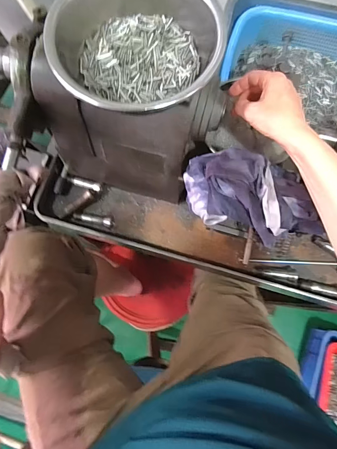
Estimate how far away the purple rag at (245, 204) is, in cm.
39.9
